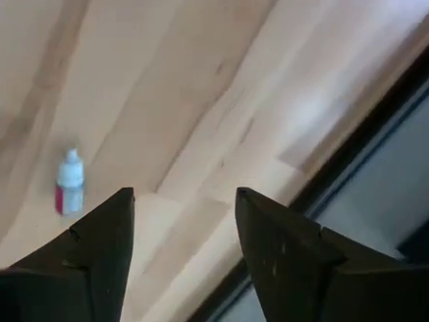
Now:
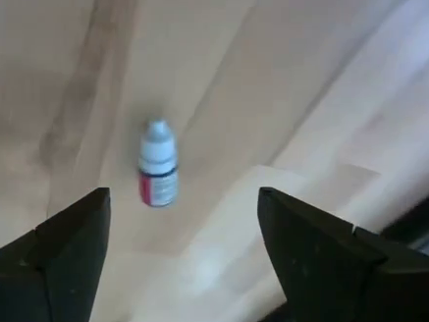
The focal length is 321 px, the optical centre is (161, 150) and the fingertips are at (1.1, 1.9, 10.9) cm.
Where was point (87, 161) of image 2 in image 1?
[17, 178]
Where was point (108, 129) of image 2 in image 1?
[36, 154]
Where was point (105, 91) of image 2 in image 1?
[38, 128]
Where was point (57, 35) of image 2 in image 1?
[11, 88]
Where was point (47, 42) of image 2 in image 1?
[3, 92]
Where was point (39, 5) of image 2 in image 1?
[3, 68]
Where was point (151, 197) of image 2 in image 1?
[63, 207]
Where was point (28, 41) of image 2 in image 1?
out of view
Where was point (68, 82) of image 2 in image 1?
[12, 120]
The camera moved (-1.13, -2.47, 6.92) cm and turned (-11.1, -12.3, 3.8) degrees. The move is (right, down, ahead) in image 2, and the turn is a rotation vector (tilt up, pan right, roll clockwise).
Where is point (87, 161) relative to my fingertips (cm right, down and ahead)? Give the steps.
Match in image 1: (17, 178)
Lens distortion: small
Corrected for the turn = (17, 178) rotated by (11.1, 12.3, -3.8) degrees = (94, 122)
Parallax in y = 122 - 161 = -39 px
Pixels from centre = 122 - 150 = -28 px
Depth = (focal length · move down - pixels from centre · move ahead) / parallax = (321 · (-2.47) - (-28) · 6.92) / (-39) = (-792.87 - (-193.76)) / (-39) = -599.11 / (-39) = 15.4 cm
Right of the camera = (x - centre x) · depth / focal length = (87 - 161) · 15.4 / 321 = -3.6 cm
Down from the camera = (y - centre y) · depth / focal length = (161 - 150) · 15.4 / 321 = 0.5 cm
From the fingertips = (right, down, depth) - fingertips = (-3.6, 0.5, 15.4) - (1.1, 1.9, 10.9) = (-4.7, -1.4, 4.5) cm
Between the fingers? no
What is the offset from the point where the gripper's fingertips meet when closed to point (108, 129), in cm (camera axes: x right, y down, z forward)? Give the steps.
Match in image 1: (36, 154)
Lens distortion: small
Corrected for the turn = (36, 154) rotated by (11.1, 12.3, -3.8) degrees = (108, 98)
Parallax in y = 98 - 129 = -31 px
Pixels from centre = 98 - 150 = -52 px
Depth = (focal length · move down - pixels from centre · move ahead) / parallax = (321 · (-2.47) - (-52) · 6.92) / (-31) = (-792.87 - (-359.84)) / (-31) = -433.03 / (-31) = 14.0 cm
Right of the camera = (x - centre x) · depth / focal length = (108 - 161) · 14.0 / 321 = -2.3 cm
Down from the camera = (y - centre y) · depth / focal length = (129 - 150) · 14.0 / 321 = -0.9 cm
From the fingertips = (right, down, depth) - fingertips = (-2.3, -0.9, 14.0) - (1.1, 1.9, 10.9) = (-3.4, -2.8, 3.1) cm
Between the fingers? no
